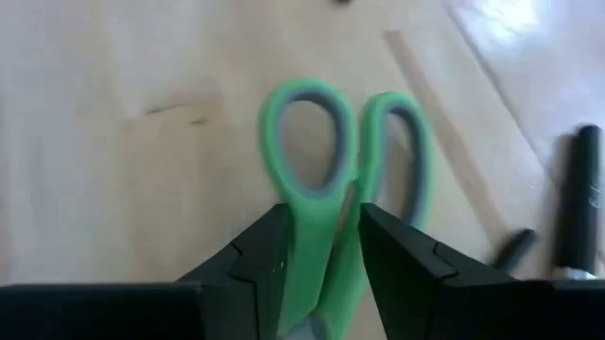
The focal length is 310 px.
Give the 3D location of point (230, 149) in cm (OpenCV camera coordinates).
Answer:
(-3.0, -0.8, 13.1)

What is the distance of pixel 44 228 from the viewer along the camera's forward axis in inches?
4.52

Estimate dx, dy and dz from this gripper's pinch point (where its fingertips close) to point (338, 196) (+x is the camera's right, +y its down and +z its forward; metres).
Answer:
(0.003, -0.008, 0.007)

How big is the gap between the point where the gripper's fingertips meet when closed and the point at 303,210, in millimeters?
11

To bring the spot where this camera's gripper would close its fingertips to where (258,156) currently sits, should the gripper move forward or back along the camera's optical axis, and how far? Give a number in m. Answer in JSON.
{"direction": "forward", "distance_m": 0.022}

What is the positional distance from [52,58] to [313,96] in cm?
11.9

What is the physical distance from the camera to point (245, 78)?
0.143 metres

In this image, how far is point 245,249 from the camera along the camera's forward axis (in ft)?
0.237

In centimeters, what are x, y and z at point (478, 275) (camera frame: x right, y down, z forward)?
(3.6, 2.2, 6.2)

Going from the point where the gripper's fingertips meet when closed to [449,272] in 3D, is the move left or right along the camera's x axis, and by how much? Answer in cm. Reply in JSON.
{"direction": "right", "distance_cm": 2.0}

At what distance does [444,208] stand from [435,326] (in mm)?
76

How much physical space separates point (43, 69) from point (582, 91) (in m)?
0.261

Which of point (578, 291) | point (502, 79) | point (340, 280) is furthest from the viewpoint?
point (502, 79)

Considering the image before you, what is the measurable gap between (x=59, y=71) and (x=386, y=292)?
16.1 centimetres

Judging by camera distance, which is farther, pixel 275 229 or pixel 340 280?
pixel 340 280

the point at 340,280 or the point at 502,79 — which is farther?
the point at 502,79

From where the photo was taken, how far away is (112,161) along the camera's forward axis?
0.125 metres

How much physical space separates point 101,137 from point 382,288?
0.124m

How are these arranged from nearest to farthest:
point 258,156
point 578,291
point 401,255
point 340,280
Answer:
1. point 578,291
2. point 401,255
3. point 340,280
4. point 258,156

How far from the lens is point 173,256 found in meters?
0.115

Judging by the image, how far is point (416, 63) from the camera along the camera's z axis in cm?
15.4

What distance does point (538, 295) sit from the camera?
0.133ft

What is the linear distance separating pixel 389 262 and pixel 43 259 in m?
0.122

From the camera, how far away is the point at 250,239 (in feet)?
0.255

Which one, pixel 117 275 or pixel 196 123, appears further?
pixel 196 123

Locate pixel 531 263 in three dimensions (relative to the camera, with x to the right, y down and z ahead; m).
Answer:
(0.095, 0.040, 0.127)

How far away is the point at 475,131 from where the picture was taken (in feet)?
0.474
